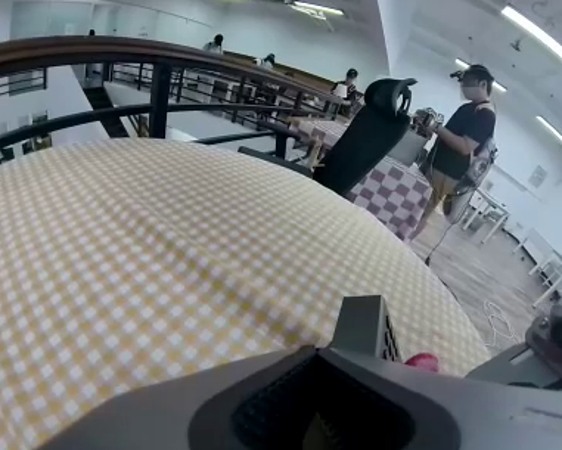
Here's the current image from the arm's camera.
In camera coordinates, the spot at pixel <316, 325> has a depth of 25.9 centimeters.
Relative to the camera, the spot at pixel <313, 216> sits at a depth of 45.5 centimeters.
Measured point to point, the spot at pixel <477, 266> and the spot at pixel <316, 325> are 373.0 centimeters apart.
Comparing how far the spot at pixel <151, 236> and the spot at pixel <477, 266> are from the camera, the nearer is the spot at pixel <151, 236>.
